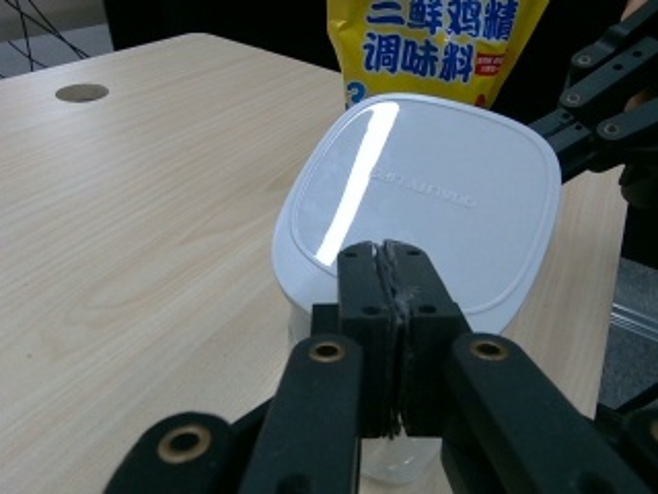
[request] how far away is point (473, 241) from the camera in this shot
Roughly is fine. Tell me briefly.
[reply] Point (473, 241) has a depth from the camera of 12 cm.
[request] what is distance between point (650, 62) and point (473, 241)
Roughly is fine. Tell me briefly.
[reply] The Euclidean distance from point (650, 62) to point (473, 241) measures 13 cm.
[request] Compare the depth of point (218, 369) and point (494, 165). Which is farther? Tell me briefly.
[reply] Comparing point (218, 369) with point (494, 165), the object at greater depth is point (218, 369).
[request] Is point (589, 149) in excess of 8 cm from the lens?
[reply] yes
